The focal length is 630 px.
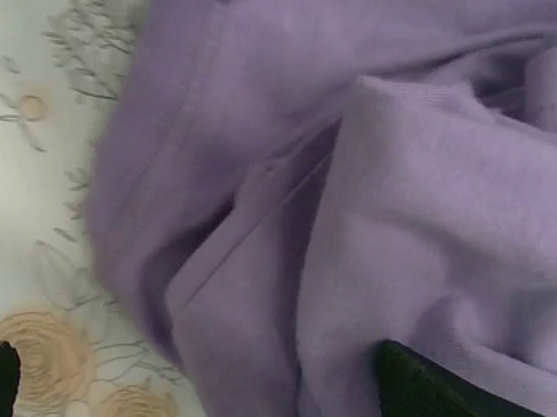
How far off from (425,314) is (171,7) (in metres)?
0.121

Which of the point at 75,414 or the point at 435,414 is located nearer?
the point at 435,414

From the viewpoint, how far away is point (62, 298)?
8.16 inches

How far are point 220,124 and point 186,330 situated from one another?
7.0cm

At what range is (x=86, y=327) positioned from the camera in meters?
0.210

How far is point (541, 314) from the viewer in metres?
0.134

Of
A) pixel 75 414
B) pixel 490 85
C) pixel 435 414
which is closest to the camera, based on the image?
pixel 435 414

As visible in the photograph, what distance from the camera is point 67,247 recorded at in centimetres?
20.5

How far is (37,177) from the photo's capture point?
201 mm

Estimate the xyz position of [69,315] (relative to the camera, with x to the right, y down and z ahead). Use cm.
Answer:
(-7.3, 3.7, 20.8)

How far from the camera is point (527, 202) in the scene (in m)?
0.130

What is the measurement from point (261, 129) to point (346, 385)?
9.0 centimetres

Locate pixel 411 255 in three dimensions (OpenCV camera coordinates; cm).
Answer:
(2.8, 1.0, 13.6)

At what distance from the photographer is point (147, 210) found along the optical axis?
197 mm

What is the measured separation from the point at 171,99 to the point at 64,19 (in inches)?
1.61

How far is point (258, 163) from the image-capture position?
194mm

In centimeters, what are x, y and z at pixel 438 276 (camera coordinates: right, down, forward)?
(3.4, 1.5, 13.8)

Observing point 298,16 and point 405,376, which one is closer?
point 405,376

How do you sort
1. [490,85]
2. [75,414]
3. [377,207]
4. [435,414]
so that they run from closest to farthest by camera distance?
[435,414] → [377,207] → [490,85] → [75,414]

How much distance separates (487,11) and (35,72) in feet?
0.455

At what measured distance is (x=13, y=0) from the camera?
192 millimetres

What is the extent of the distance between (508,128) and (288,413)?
0.281 ft

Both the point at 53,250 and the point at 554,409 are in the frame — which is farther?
the point at 53,250
